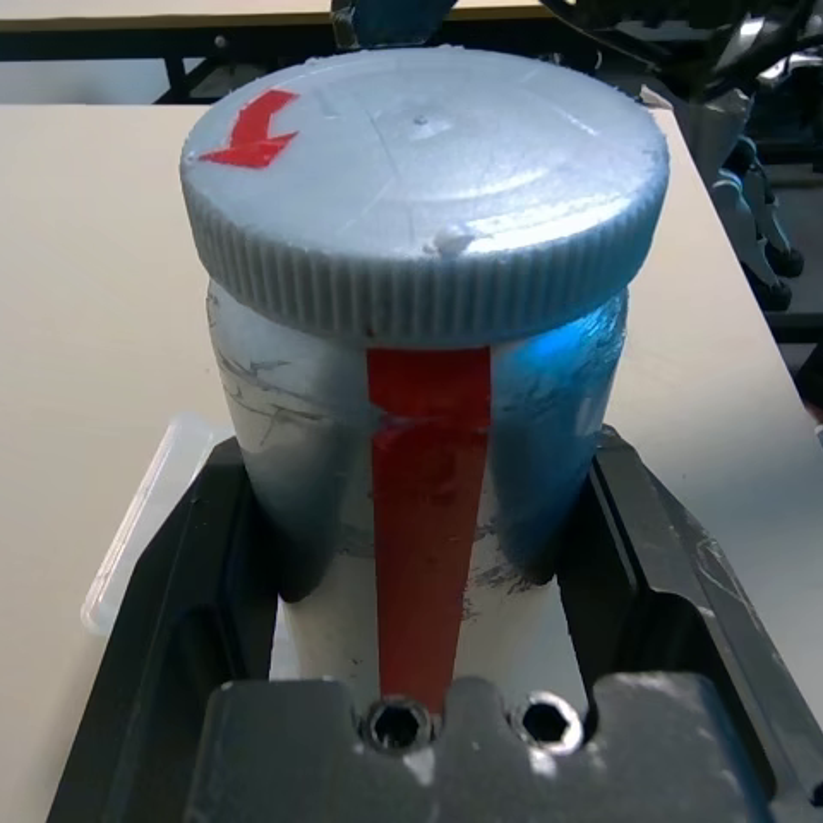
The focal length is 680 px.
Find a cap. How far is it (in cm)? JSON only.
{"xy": [407, 198], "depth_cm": 6.6}
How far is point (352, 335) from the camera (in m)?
0.07
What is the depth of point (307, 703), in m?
0.06
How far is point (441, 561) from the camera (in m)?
0.09
